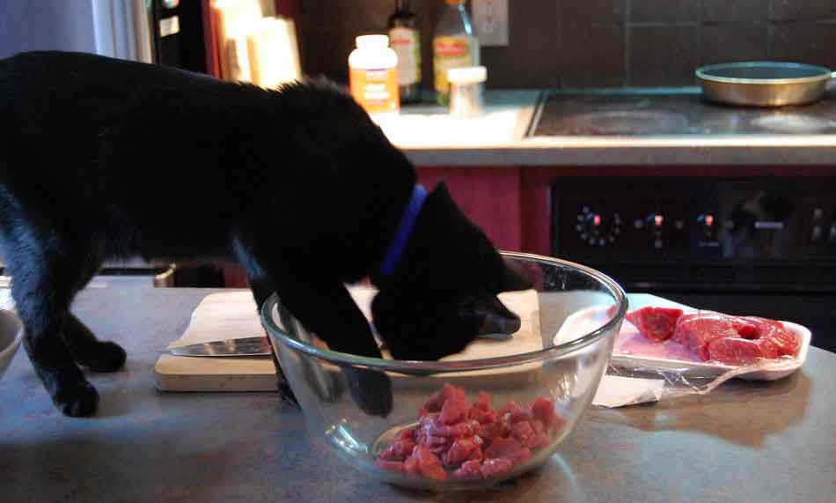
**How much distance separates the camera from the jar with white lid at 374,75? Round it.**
2.3 m

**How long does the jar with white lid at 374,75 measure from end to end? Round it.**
0.1 m

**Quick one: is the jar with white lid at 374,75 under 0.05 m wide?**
no

